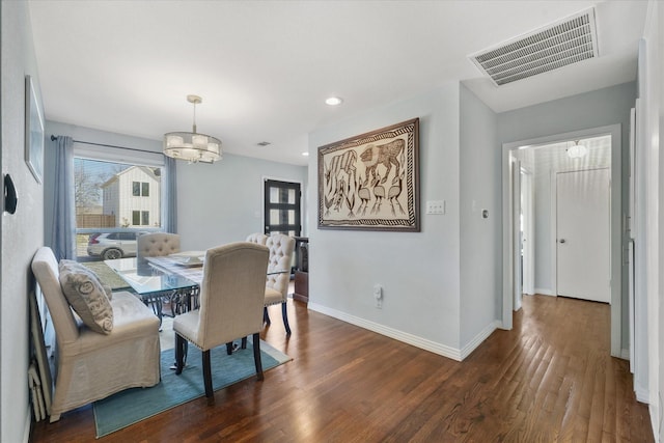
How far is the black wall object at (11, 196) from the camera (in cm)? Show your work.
Edge pixels: (9, 174), (9, 214)
Real size ≈ 13.7 cm
Size in pixels = 214 − 174 = 40 px
Focal length ≈ 290 px
Depth = focal length × real size ÷ size in pixels = 290 × 13.7 ÷ 40 = 99.3 cm
